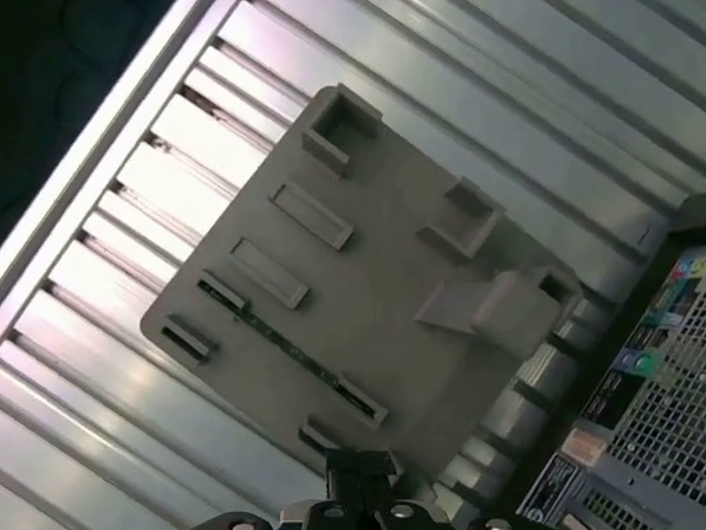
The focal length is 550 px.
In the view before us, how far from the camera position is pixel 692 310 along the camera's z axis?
0.33 meters

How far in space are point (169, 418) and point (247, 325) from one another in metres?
0.08

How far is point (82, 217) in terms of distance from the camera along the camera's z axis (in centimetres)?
35.5

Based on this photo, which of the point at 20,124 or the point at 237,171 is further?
the point at 20,124

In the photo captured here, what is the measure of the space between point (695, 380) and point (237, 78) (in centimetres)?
32.5

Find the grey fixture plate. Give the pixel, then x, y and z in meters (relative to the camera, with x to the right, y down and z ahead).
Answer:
[394,269], at (0.027, 0.003, 0.363)

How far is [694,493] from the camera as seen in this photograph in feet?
0.83

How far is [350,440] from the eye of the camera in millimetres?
358

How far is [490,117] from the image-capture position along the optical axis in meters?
0.38

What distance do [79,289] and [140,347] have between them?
5.6 cm

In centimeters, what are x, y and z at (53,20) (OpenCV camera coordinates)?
(-65.6, -53.7, 115.6)

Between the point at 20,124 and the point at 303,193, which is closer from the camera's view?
the point at 303,193

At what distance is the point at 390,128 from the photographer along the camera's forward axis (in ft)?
1.21

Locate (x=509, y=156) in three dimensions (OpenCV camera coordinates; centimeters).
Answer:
(10.7, -7.5, 38.2)

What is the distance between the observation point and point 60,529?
13.63 inches

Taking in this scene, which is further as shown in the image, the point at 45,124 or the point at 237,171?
the point at 45,124

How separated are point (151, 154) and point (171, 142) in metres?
0.01

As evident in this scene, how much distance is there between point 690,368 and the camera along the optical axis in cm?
30.1
